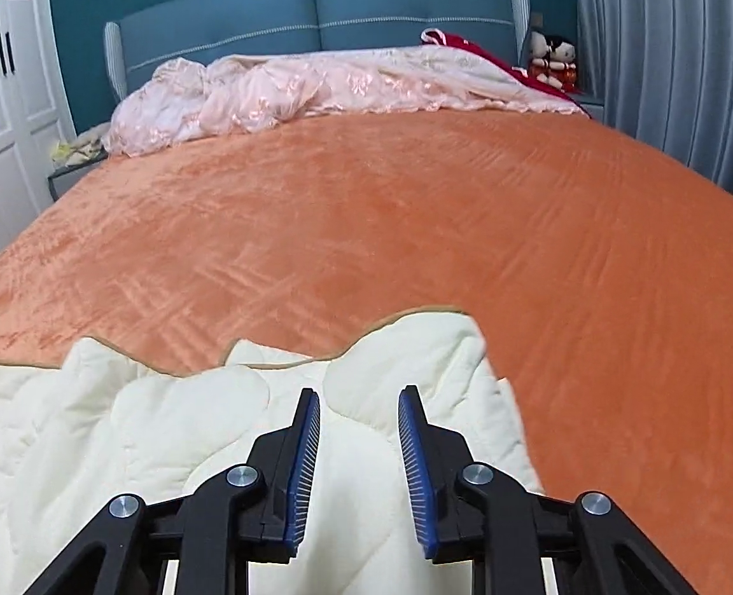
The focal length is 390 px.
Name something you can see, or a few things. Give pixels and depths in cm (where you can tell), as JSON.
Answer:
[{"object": "orange blanket", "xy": [421, 232], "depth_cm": 48.6}, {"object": "blue headboard", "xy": [319, 13], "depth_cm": 134.2}, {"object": "cream quilted garment", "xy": [102, 449]}, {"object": "pink crumpled quilt", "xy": [326, 87], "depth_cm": 114.7}]

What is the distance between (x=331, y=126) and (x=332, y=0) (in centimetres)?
82.1

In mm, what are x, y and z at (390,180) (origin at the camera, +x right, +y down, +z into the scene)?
(40, -195, 642)

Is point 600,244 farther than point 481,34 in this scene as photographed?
No

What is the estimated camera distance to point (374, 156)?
2.488 feet

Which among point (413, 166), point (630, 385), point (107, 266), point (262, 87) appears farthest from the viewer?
point (262, 87)

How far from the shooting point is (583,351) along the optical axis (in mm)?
301

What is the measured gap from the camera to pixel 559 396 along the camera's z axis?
10.54 inches

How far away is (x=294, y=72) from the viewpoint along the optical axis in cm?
115.5

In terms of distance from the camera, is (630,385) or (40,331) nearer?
(630,385)

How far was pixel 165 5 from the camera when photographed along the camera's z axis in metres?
1.218

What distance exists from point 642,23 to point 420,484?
1898mm

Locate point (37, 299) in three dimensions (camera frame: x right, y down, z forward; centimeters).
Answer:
(-50.8, 0.0, 45.4)

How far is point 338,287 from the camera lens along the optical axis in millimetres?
406

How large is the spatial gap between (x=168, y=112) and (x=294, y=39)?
2.053ft

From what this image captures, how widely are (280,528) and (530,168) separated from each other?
2.447 ft

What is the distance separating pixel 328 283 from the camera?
0.413 metres

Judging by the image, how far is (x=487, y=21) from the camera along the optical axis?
1.378m
